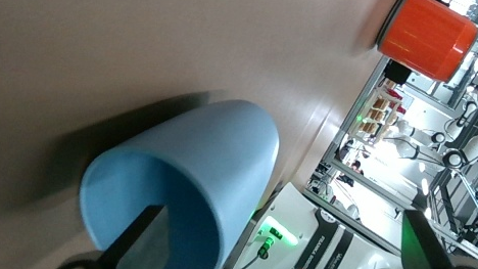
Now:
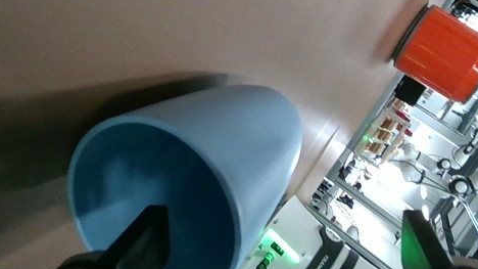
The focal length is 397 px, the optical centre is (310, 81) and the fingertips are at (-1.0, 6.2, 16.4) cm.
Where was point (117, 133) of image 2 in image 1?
[116, 160]
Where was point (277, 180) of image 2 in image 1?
[254, 186]
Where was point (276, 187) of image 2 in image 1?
[253, 191]
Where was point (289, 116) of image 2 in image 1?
[264, 128]
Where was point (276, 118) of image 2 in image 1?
[251, 131]
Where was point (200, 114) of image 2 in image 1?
[184, 137]
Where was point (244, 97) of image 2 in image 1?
[223, 116]
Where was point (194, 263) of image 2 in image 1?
[190, 259]
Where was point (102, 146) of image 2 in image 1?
[104, 172]
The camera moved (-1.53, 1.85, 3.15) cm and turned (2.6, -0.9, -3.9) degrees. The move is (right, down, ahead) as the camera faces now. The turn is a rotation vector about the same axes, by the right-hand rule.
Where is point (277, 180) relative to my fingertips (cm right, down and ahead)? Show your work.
Same point in image 1: (254, 186)
Lens distortion: small
Without the rotation = (254, 186) rotated by (-2.6, 0.9, 3.9) degrees = (252, 201)
Shift in x = 252 - 277 = -25 px
Pixels from centre = 252 - 310 = -58 px
Depth = (focal length * move right - pixels from centre * move ahead) / shift = (397 * (-1.53) - (-58) * 3.15) / (-25) = (-607.41 - (-182.7)) / (-25) = -424.71 / (-25) = 17.0 cm
Right of the camera = (x - centre x) * depth / focal length = (277 - 310) * 17.0 / 397 = -1.4 cm
Down from the camera = (y - centre y) * depth / focal length = (180 - 81) * 17.0 / 397 = 4.2 cm
Offset = (right, down, depth) - fingertips = (-1.4, 4.2, 17.0) - (-1.0, 6.2, 16.4) = (-0.4, -2.0, 0.6) cm
If I closed now, would that point be between the fingertips? no
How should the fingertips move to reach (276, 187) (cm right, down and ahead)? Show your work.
Same point in image 1: (253, 191)
Lens distortion: small
Without the rotation = (253, 191) rotated by (-2.6, 0.9, 3.9) degrees = (251, 206)
Shift in x = 251 - 276 = -25 px
Pixels from centre = 251 - 310 = -59 px
Depth = (focal length * move right - pixels from centre * move ahead) / shift = (397 * (-1.53) - (-59) * 3.15) / (-25) = (-607.41 - (-185.85)) / (-25) = -421.56 / (-25) = 16.9 cm
Right of the camera = (x - centre x) * depth / focal length = (276 - 310) * 16.9 / 397 = -1.4 cm
Down from the camera = (y - centre y) * depth / focal length = (187 - 81) * 16.9 / 397 = 4.5 cm
Offset = (right, down, depth) - fingertips = (-1.4, 4.5, 16.9) - (-1.0, 6.2, 16.4) = (-0.4, -1.7, 0.5) cm
If I closed now, would that point be between the fingertips? maybe
